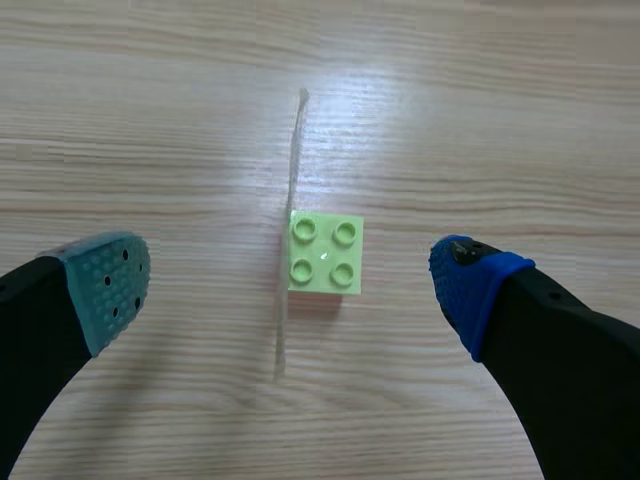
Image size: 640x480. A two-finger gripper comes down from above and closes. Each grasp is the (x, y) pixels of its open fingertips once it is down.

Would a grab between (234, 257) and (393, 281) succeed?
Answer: Yes

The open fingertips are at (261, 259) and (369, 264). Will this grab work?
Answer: Yes

